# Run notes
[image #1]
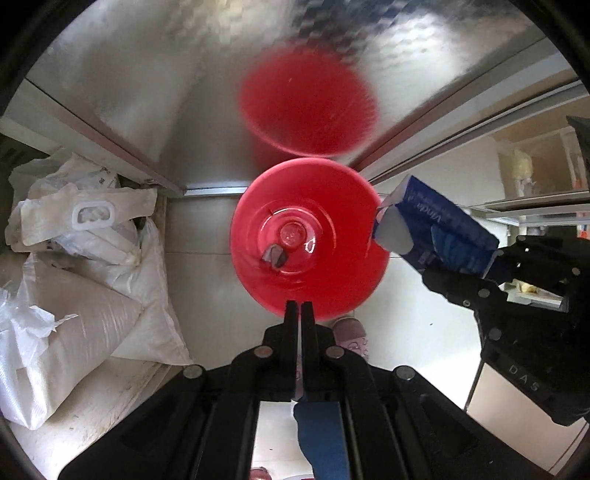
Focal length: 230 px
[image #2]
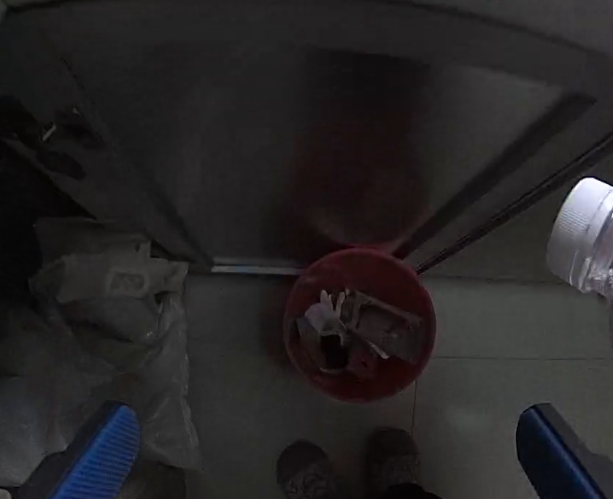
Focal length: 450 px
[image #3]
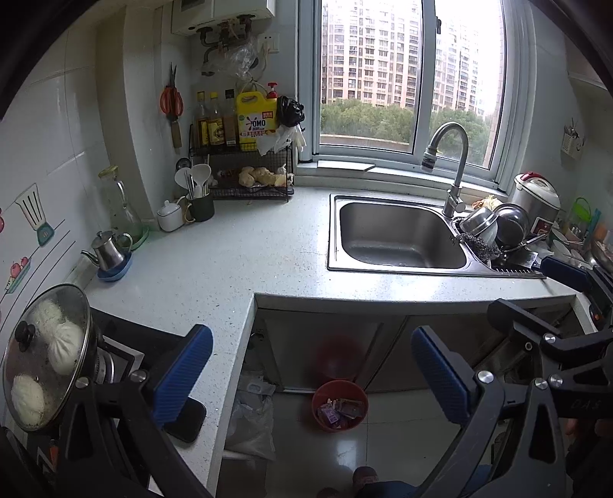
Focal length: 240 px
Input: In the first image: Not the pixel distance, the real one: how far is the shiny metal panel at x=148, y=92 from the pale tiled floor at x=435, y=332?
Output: 0.886 metres
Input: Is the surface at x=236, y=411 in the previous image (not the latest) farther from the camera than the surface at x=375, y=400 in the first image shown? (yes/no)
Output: yes
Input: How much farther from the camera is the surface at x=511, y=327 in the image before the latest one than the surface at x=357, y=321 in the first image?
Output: 0.379 metres
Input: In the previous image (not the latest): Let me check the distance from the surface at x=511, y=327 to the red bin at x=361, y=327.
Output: 0.415 metres
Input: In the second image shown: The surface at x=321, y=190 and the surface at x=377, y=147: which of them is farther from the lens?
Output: the surface at x=321, y=190
